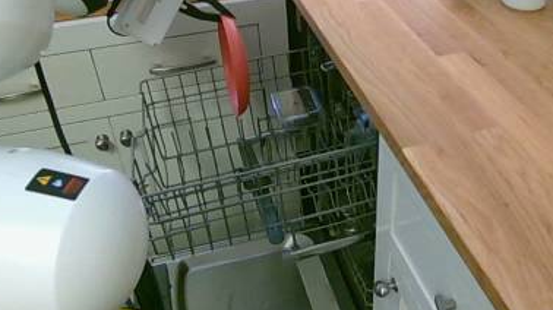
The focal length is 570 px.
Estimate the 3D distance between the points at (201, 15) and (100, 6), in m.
0.231
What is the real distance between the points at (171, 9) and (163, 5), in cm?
1.6
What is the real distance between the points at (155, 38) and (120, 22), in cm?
6.3
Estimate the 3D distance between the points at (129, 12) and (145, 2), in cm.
3.1
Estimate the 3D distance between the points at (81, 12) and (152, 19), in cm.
18.3
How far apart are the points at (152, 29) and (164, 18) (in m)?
0.028
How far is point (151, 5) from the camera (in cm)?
94.5
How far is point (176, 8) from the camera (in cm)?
97.3
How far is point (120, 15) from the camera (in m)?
0.931
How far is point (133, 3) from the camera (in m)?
0.930
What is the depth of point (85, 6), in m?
0.765
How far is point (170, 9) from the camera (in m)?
0.961
